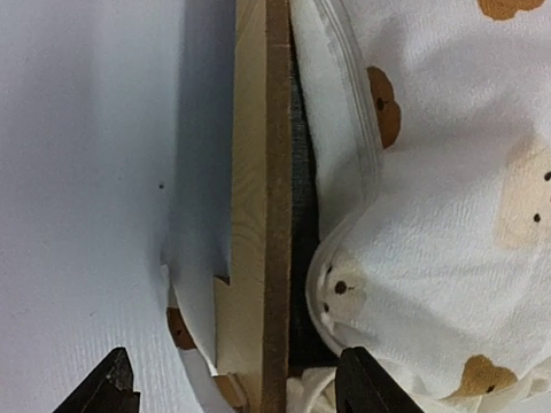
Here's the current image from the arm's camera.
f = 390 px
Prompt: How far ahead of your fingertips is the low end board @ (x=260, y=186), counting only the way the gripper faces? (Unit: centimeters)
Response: 6.1

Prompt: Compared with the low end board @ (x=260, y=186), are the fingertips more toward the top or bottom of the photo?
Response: bottom

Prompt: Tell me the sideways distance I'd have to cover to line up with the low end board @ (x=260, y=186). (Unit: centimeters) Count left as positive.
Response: -0.6

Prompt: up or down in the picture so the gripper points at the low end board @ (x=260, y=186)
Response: up

